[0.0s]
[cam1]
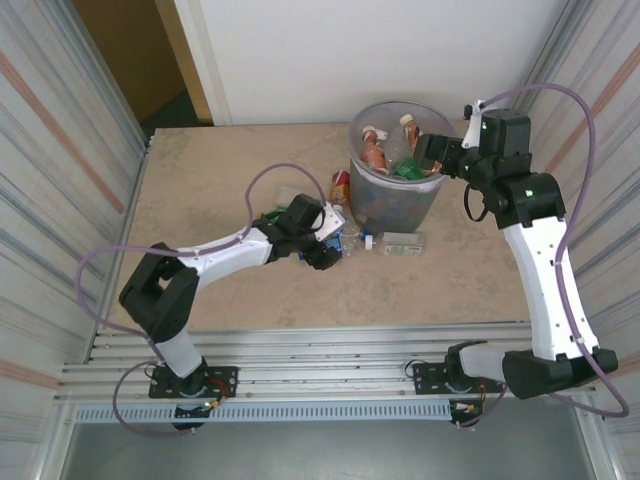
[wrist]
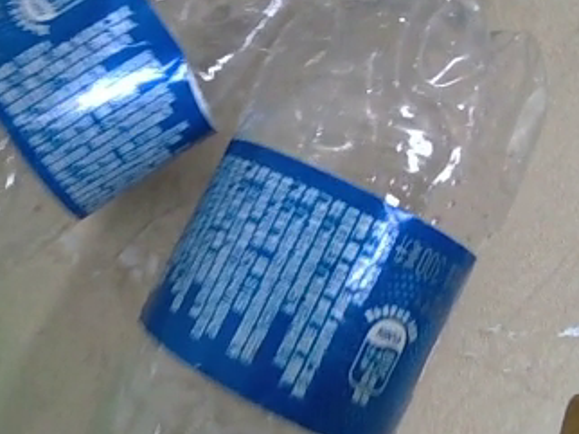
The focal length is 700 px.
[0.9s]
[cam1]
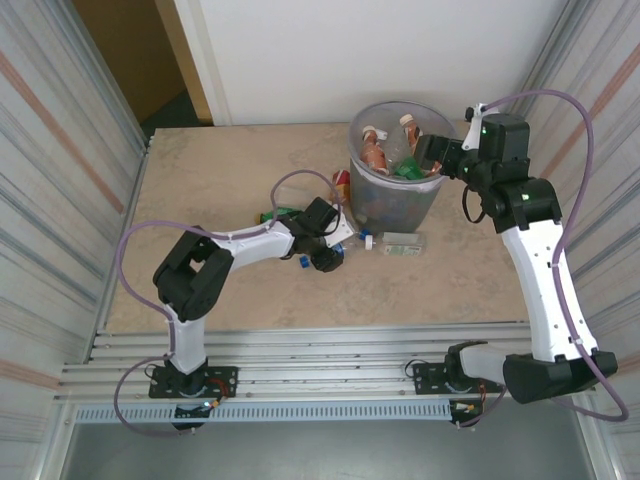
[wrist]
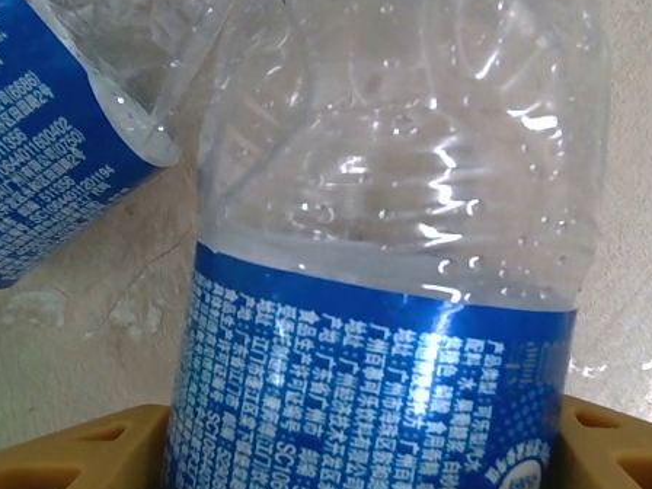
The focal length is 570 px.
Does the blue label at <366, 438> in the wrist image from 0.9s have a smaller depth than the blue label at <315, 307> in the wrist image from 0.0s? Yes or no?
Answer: Yes.
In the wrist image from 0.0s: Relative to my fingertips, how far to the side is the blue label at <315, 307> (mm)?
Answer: Right: 11 mm.
